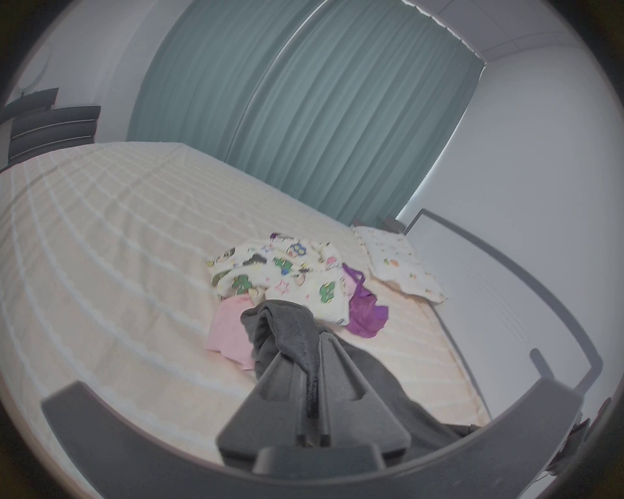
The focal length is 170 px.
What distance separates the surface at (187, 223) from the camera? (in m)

0.389

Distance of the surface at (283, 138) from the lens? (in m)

1.287

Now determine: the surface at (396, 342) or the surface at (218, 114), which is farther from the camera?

surface at (218, 114)

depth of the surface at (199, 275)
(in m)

0.294

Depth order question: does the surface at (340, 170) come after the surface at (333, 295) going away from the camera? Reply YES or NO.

YES.

